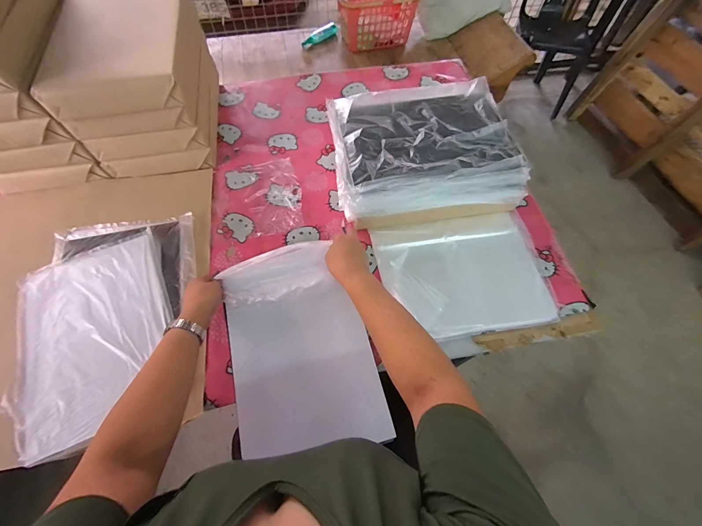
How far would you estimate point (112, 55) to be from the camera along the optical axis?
0.639 meters

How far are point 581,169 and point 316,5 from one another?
5.526ft

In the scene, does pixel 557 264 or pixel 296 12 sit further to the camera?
pixel 296 12

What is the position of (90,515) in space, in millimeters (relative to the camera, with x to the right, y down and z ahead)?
(-239, 232, 293)

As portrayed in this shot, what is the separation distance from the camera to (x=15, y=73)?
0.579m

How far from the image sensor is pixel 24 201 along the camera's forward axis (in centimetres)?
76.2

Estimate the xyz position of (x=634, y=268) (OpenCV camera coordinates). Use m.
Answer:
(1.400, 0.025, 1.576)

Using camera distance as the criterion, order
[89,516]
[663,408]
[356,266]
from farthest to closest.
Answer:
1. [663,408]
2. [356,266]
3. [89,516]

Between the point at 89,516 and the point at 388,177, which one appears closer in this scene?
the point at 89,516

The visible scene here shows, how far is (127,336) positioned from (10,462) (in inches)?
9.50

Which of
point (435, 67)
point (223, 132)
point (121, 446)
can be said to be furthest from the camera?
point (435, 67)

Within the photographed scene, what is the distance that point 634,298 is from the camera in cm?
141.1

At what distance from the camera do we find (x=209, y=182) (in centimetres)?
80.1

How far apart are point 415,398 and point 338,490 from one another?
0.167 meters

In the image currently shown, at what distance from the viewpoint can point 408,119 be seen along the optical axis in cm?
75.0

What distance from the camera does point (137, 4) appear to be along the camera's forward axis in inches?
27.12

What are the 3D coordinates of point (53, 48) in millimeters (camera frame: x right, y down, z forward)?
(-597, -430, 639)

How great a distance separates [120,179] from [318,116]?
21.19 inches

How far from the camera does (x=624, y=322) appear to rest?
1.416 meters

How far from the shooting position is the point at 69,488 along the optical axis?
0.330 meters

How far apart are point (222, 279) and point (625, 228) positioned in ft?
6.518

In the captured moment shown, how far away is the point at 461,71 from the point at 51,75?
3.434 ft
